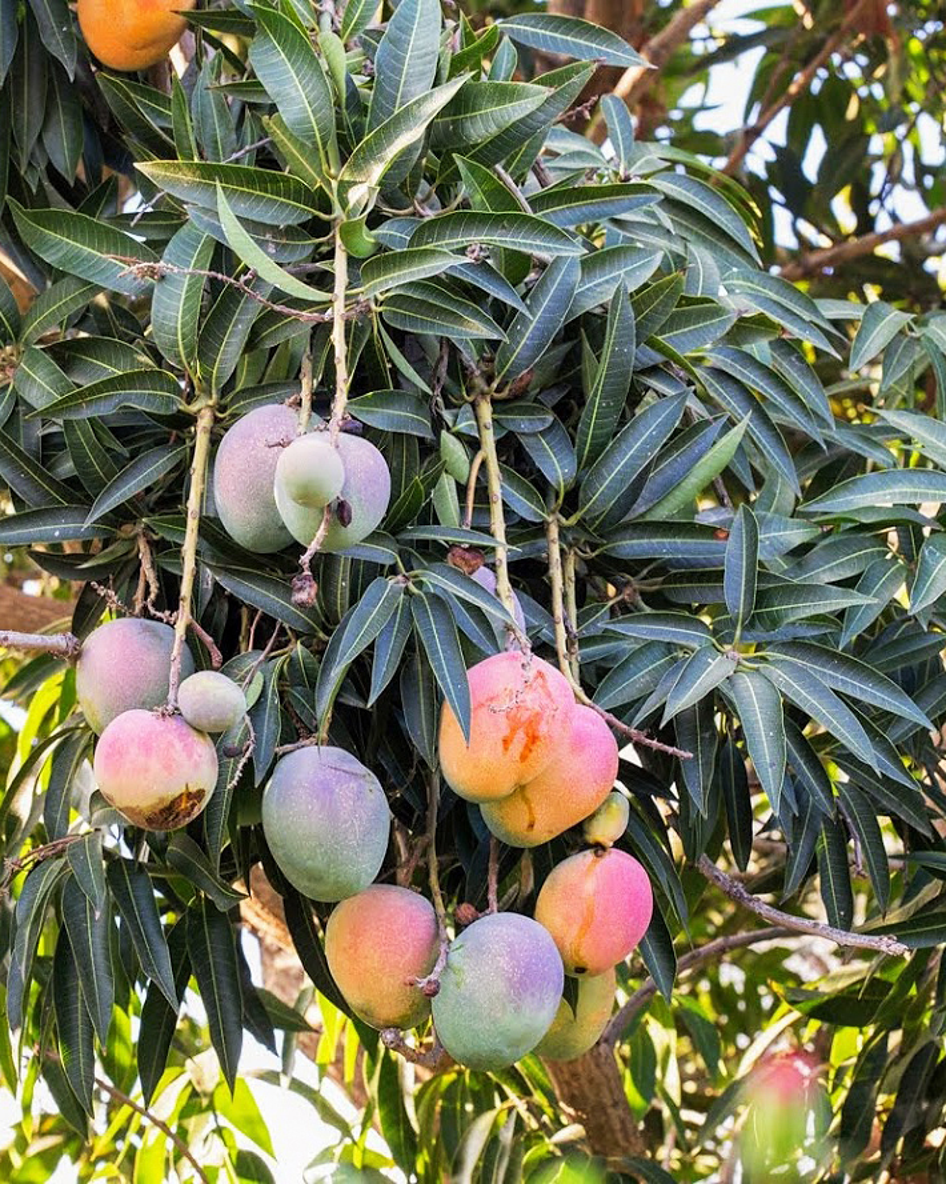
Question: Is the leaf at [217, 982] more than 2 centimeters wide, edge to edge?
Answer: yes

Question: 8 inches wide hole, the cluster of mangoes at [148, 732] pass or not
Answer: yes

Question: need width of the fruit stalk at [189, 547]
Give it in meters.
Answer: ~0.009 meters

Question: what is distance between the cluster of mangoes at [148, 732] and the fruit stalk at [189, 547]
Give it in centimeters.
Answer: ~13.0 centimeters

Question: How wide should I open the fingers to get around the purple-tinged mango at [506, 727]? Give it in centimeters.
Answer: ~10.0 centimeters

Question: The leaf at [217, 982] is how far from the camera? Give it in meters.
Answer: ~1.863 meters

